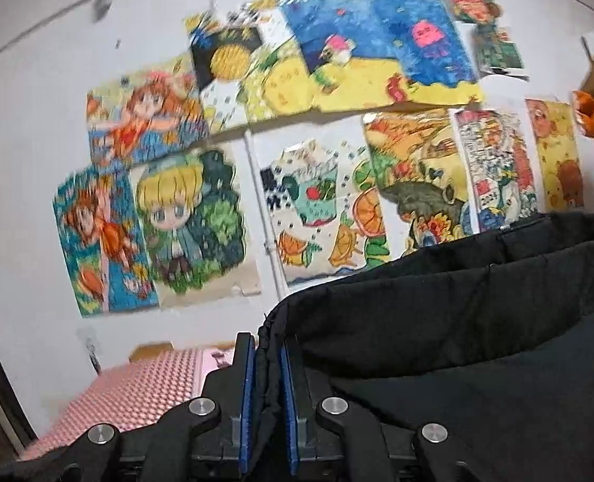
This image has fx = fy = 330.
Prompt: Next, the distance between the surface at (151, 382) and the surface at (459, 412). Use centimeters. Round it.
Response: approx 38 cm

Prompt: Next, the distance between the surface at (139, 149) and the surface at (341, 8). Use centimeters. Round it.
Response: approx 63 cm

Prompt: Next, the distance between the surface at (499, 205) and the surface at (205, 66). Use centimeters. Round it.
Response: approx 84 cm

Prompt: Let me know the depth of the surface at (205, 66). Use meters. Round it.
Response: The camera is 0.67 m from the surface at (205, 66).

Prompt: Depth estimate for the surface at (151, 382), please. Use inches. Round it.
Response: The camera is 14 in from the surface at (151, 382).

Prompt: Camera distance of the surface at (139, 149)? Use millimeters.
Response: Approximately 688 mm.

